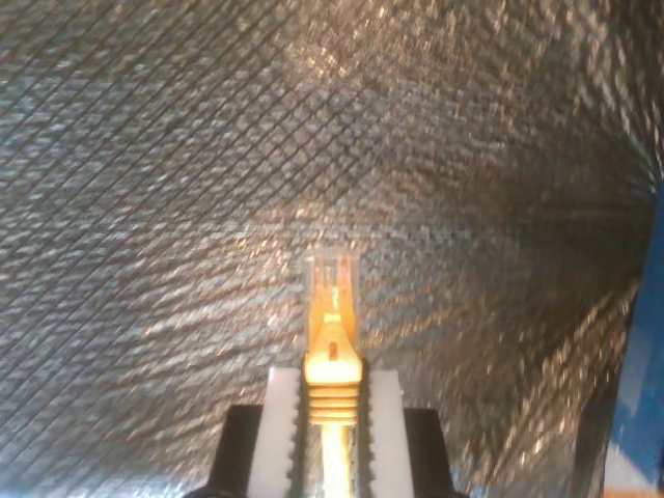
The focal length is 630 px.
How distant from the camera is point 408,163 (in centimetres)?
35.8

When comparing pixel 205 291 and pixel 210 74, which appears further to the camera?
pixel 205 291

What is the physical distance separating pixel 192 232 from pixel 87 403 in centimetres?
11.7

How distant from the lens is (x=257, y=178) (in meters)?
0.350

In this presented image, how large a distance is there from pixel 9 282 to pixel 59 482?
0.124 meters

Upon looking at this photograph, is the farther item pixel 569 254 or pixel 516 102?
pixel 569 254

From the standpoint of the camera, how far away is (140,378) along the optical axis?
1.204 ft

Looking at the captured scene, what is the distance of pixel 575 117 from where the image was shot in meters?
0.363

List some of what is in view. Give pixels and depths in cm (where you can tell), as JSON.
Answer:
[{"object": "plug", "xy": [332, 295]}, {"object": "black quilted mat", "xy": [157, 208], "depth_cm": 34.7}]

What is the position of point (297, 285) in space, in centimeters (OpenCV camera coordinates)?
(-2.5, 2.3, 36.7)

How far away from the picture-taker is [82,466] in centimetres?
37.5

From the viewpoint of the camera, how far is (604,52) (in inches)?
13.94

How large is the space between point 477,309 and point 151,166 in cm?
20.6

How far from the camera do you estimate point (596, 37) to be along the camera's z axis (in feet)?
1.152

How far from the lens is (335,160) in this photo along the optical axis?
13.87 inches

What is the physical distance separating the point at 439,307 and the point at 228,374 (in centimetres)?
13.1

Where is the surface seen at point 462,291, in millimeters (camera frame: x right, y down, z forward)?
(73, 26, 379)

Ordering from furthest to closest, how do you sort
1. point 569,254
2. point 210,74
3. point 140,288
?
point 569,254 > point 140,288 > point 210,74
